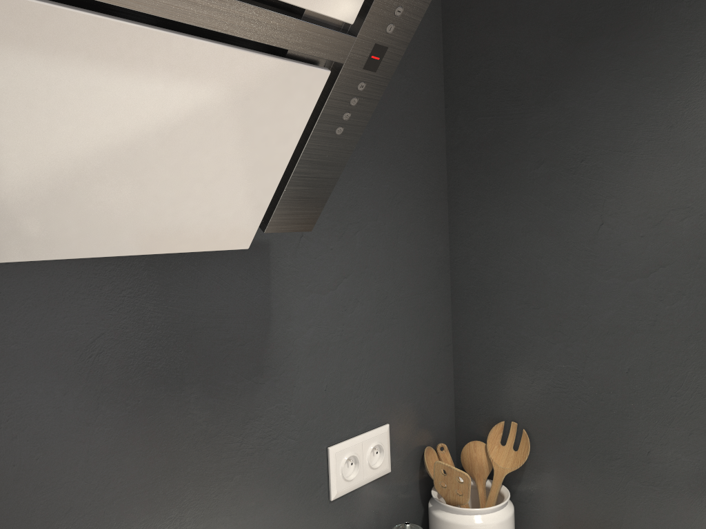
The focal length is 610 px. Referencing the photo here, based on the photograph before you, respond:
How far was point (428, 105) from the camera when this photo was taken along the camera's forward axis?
1.14 m

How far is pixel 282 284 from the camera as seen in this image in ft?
2.89

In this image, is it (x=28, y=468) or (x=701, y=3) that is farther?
(x=701, y=3)

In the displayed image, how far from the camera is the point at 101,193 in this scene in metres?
0.56

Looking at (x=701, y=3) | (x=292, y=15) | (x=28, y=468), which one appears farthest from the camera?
(x=701, y=3)

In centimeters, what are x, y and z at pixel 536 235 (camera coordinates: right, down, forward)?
(32, -5, 107)

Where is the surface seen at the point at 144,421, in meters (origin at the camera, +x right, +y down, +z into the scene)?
(-0.25, 0.19, 0.72)

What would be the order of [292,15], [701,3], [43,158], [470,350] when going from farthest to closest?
[470,350]
[701,3]
[292,15]
[43,158]

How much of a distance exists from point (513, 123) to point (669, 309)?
40 cm

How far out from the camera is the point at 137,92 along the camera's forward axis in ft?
1.70

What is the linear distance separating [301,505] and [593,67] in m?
0.82

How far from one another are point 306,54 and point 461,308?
686mm

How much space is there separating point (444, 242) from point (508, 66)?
339 mm

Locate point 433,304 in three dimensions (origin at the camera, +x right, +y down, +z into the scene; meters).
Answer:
(0.15, 0.07, 1.15)

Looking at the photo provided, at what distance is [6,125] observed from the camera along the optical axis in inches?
18.4

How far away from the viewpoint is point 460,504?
1041mm

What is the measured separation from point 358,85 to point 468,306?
2.00 feet

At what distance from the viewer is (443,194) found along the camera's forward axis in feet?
3.87

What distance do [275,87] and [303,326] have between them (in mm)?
406

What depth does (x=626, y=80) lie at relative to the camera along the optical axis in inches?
37.5

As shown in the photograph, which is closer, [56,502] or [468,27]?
[56,502]

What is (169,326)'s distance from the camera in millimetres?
747

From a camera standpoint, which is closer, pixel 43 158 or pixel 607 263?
pixel 43 158
